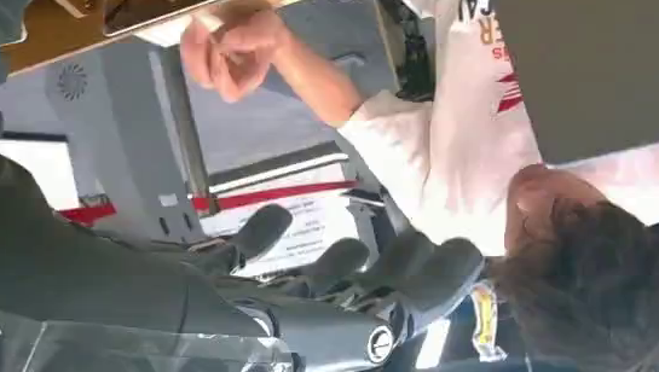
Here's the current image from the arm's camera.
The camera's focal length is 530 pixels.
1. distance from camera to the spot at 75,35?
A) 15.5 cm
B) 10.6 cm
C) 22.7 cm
C) 22.7 cm
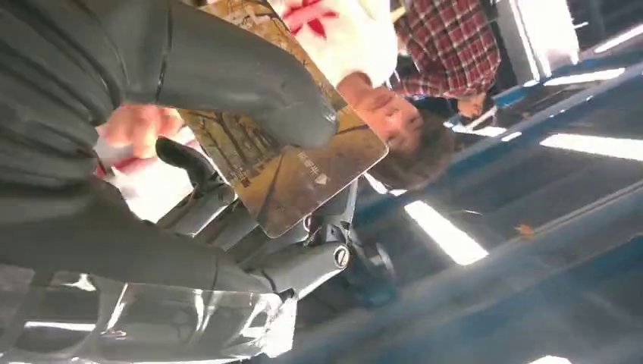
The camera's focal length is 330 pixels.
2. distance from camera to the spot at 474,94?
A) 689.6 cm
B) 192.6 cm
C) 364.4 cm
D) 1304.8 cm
B) 192.6 cm
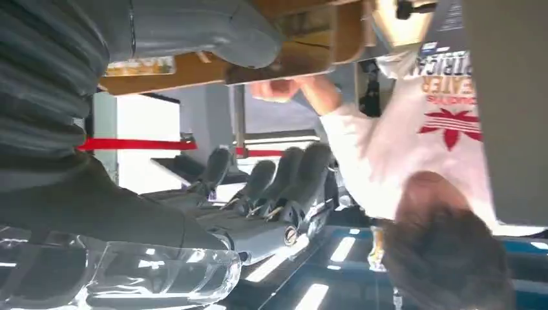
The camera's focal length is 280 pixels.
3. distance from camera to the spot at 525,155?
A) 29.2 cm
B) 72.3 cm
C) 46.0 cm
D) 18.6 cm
D) 18.6 cm
